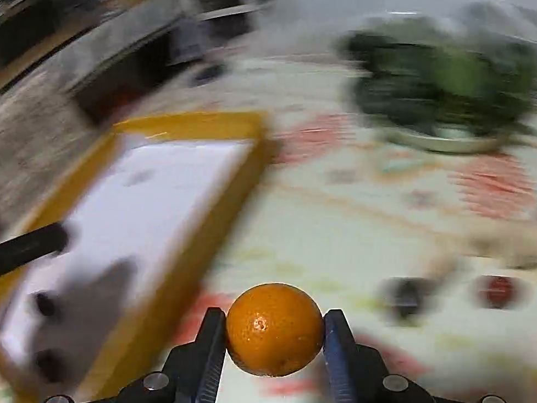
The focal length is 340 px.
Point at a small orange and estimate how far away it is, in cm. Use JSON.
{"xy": [275, 322], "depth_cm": 10.8}
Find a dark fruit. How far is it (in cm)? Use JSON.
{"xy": [500, 290], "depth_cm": 16.0}
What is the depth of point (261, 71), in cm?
46.4
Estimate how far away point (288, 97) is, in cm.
39.6
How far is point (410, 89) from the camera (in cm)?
25.0
